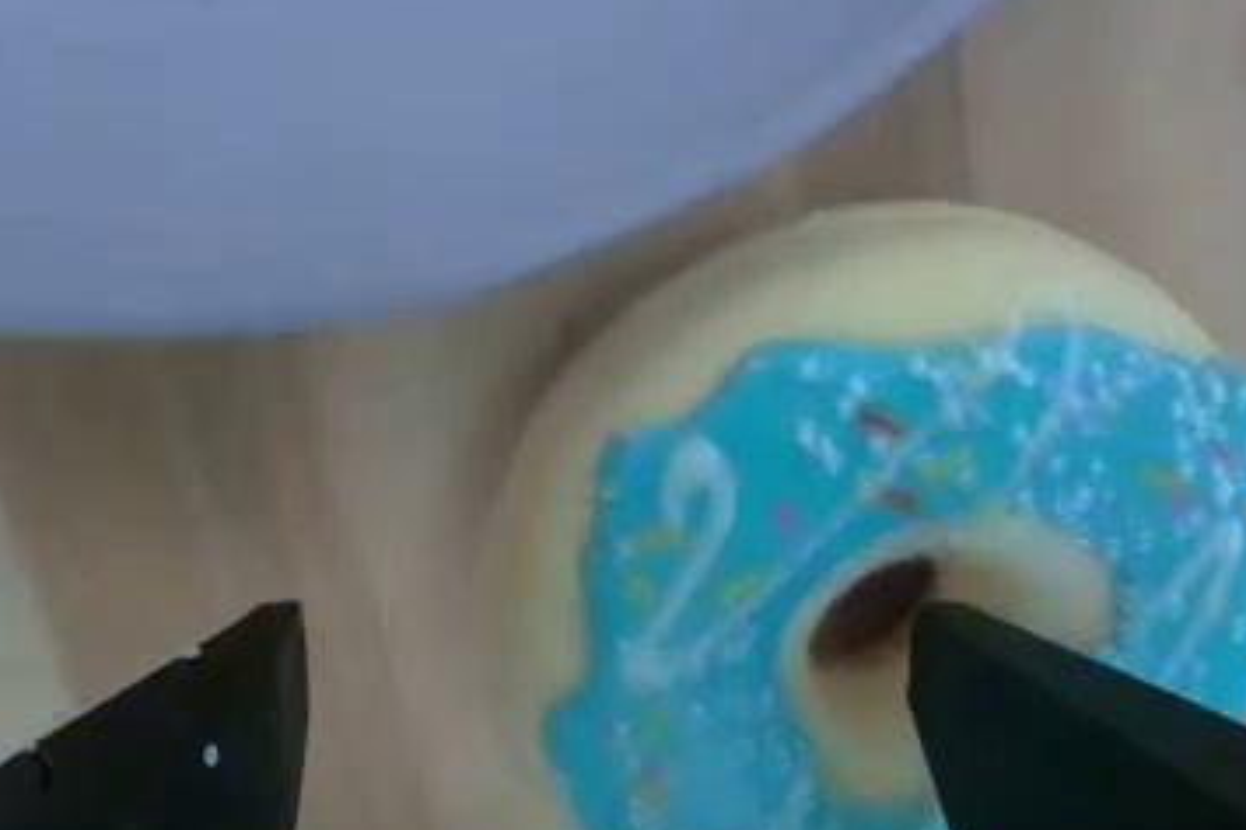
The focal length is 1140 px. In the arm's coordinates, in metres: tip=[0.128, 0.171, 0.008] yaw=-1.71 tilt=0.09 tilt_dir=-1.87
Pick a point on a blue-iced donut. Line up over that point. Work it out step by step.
Blue-iced donut: pixel (908, 390)
Spot straight below the gripper: (612, 646)
Error right in the picture ≈ 0.024 m
Error up in the picture ≈ 0.027 m
Picture right, in the arm's axes = (cos(yaw), sin(yaw)) = (cos(-1.71), sin(-1.71)) = (-0.139, -0.990)
Picture up, in the arm's axes = (-sin(yaw), cos(yaw)) = (0.990, -0.139)
Move = error right · picture right + error up · picture up = 0.024 · (-0.139, -0.990) + 0.027 · (0.990, -0.139) = (0.023, -0.028) m
New position = tip + move = (0.128, 0.171) + (0.023, -0.028) = (0.151, 0.143) m
Length of the move = √(0.023² + (-0.028)²) = 0.036 m
Lined up before the move (within 0.02 m)? 0.036 ≥ 0.02, so no
